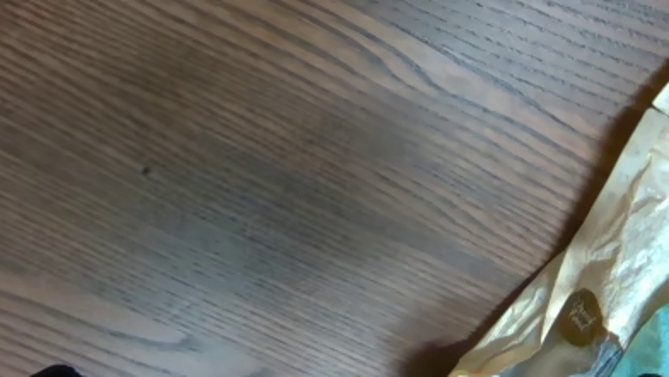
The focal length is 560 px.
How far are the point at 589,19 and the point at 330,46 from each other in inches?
4.07

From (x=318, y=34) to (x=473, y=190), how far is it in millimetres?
91

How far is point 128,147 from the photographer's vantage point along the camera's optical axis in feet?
0.767

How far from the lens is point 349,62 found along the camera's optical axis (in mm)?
223

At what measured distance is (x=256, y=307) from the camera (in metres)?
0.251

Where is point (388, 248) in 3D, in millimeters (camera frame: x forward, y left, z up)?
(242, -24, -26)

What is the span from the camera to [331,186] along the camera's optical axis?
0.774 ft

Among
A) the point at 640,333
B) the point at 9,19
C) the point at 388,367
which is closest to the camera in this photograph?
the point at 640,333

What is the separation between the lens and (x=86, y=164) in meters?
0.236

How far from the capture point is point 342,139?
0.757 ft

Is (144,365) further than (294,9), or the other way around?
(144,365)

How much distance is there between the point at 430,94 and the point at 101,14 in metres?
0.134

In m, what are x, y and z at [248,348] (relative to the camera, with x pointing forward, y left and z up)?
(0.256, 0.039, -0.074)

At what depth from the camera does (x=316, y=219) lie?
240mm

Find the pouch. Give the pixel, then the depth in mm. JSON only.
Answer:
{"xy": [661, 340], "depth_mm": 195}

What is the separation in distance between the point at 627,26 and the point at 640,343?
0.124 metres

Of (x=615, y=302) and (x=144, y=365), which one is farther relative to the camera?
(x=144, y=365)

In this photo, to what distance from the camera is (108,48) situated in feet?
0.734
